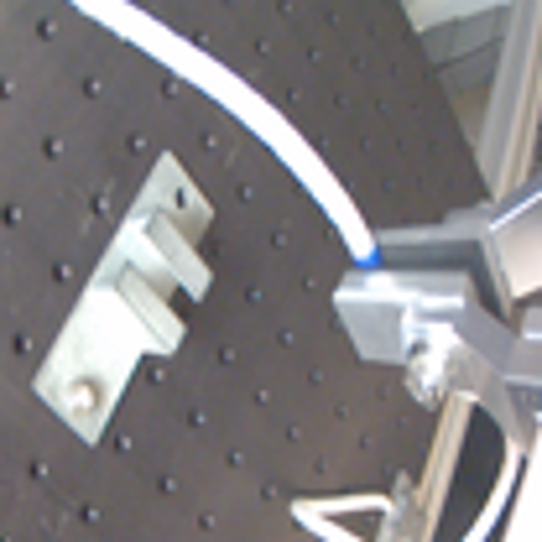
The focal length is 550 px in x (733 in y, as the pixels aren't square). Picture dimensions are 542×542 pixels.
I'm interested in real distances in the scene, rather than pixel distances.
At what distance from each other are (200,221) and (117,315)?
0.160ft

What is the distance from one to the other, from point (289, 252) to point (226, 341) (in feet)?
0.153

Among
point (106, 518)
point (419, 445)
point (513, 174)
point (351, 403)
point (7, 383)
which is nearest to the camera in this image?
point (7, 383)

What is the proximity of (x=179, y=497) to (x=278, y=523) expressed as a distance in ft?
0.187

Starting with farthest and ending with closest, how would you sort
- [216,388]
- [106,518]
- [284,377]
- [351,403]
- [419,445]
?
[419,445] > [351,403] > [284,377] > [216,388] > [106,518]

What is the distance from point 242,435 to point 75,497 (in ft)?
0.256

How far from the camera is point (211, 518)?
22.6 centimetres

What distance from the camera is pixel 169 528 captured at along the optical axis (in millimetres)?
212

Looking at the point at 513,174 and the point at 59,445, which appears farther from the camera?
the point at 513,174

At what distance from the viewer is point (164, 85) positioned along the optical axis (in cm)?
22.1

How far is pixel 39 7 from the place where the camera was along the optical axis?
0.182 m

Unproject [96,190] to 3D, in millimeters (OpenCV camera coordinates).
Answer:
(-65, -23, 196)

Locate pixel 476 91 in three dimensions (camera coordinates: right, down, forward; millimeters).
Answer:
(290, -190, 722)

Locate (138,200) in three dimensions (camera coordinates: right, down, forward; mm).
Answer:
(-51, -21, 206)

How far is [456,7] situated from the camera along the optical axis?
1066mm

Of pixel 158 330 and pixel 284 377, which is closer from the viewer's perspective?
pixel 158 330

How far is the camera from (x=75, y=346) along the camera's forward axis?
0.612 ft

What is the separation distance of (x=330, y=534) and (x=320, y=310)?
83 millimetres

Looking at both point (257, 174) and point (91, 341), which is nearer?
point (91, 341)

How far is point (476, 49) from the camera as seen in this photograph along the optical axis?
65.7 centimetres

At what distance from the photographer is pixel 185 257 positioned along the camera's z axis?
0.621 feet

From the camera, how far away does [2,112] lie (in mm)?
174

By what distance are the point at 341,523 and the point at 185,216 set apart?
0.149m
